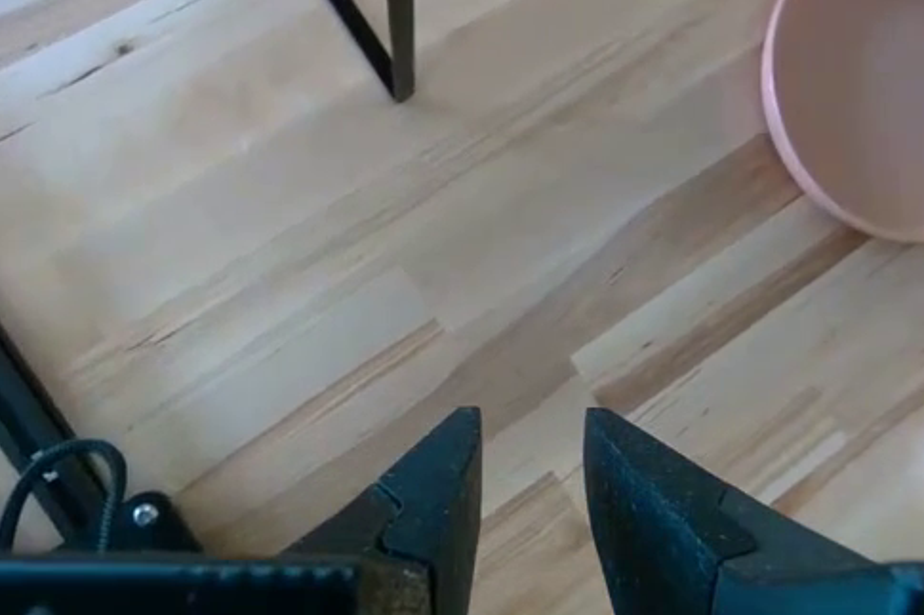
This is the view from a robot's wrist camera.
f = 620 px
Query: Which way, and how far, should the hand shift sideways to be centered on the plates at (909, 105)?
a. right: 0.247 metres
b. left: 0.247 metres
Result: a
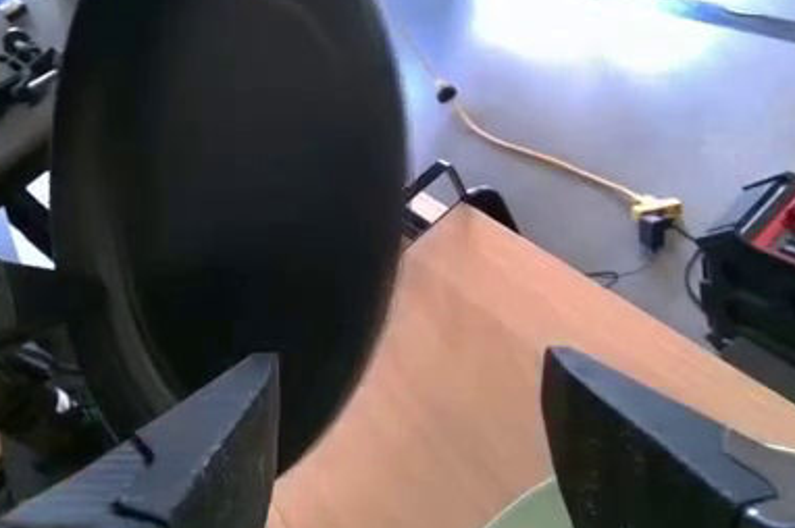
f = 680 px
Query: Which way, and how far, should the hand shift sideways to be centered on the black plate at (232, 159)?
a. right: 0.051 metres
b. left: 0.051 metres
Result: b
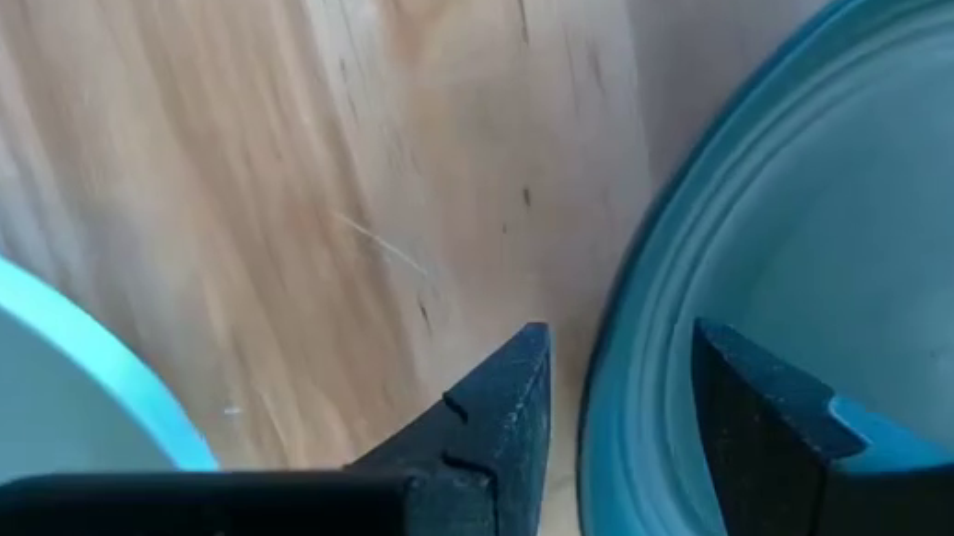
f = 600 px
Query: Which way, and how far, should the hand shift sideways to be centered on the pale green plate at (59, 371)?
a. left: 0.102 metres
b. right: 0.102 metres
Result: a
